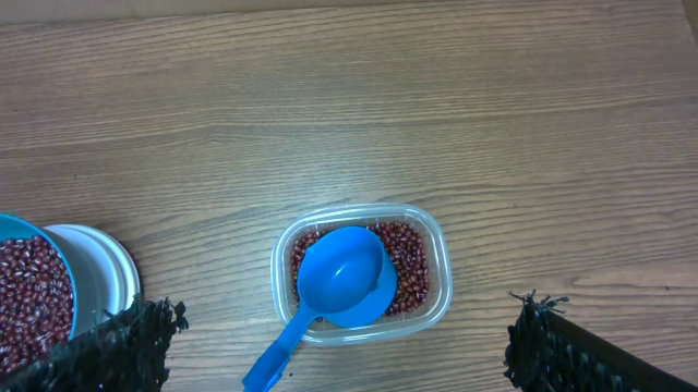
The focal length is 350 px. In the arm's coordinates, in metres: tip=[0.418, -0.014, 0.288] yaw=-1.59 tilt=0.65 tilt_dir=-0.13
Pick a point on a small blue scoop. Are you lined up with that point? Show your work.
Small blue scoop: at (347, 277)
Where the gripper would land if lowered vertically: (328, 289)
Error right in the image ≈ 0.015 m
Error up in the image ≈ 0.009 m
Image right, in the arm's axes = (cos(yaw), sin(yaw)) = (cos(-1.59), sin(-1.59)) = (-0.019, -1.000)
Image up, in the arm's axes = (-sin(yaw), cos(yaw)) = (1.000, -0.019)
Move = error right × image right + error up × image up = 0.015 × (-0.019, -1.000) + 0.009 × (1.000, -0.019) = (0.009, -0.015) m
Goal = tip + move = (0.418, -0.014) + (0.009, -0.015) = (0.427, -0.029) m
Length of the move = √(0.009² + (-0.015)²) = 0.017 m
Lined up (within 0.02 m)? 0.017 < 0.02, so yes
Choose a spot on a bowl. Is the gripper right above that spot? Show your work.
Bowl: at (331, 218)
Where the gripper would land if lowered vertically: (328, 289)
Error right in the image ≈ 0.003 m
Error up in the image ≈ 0.062 m
Image right, in the arm's axes = (cos(yaw), sin(yaw)) = (cos(-1.59), sin(-1.59)) = (-0.019, -1.000)
Image up, in the arm's axes = (-sin(yaw), cos(yaw)) = (1.000, -0.019)
Move = error right × image right + error up × image up = 0.003 × (-0.019, -1.000) + 0.062 × (1.000, -0.019) = (0.062, -0.004) m
Goal = tip + move = (0.418, -0.014) + (0.062, -0.004) = (0.480, -0.018) m
Length of the move = √(0.062² + (-0.004)²) = 0.062 m
Lined up (within 0.02 m)? 0.062 ≥ 0.02, so no
